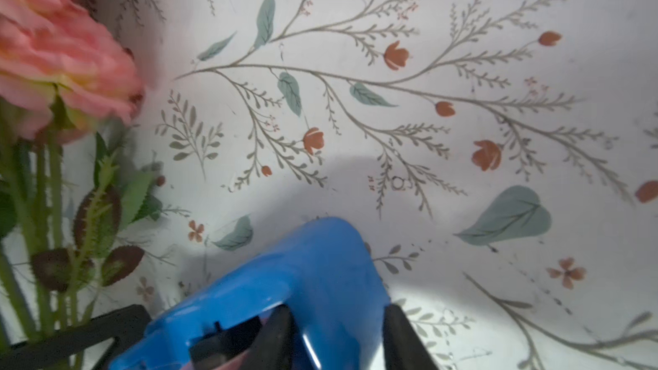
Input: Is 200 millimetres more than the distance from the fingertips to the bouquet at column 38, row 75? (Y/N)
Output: Y
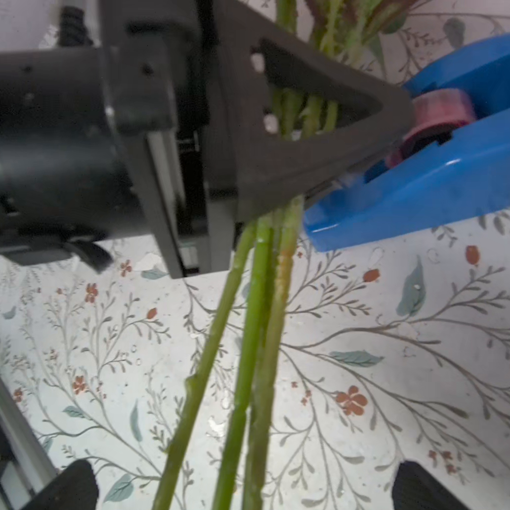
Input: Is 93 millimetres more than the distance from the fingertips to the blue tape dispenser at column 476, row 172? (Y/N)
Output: N
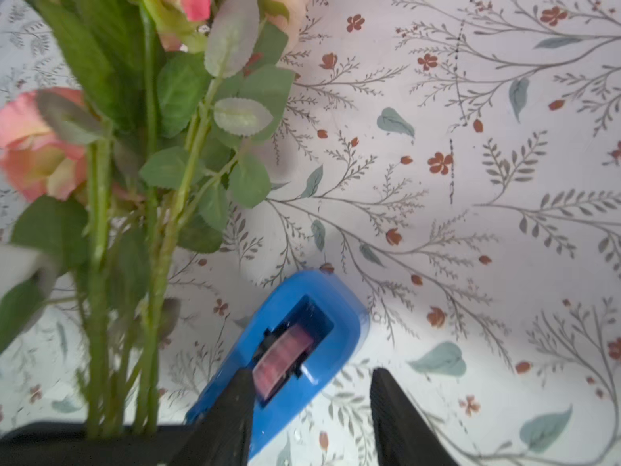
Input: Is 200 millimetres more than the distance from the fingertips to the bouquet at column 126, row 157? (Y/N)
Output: Y
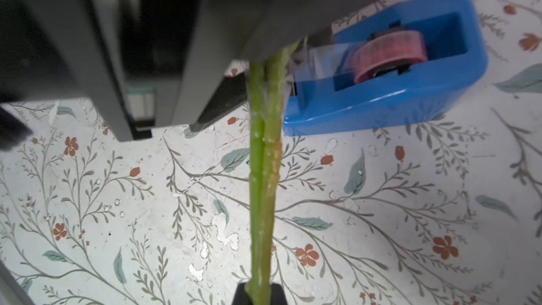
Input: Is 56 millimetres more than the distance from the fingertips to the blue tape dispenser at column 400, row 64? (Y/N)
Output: N
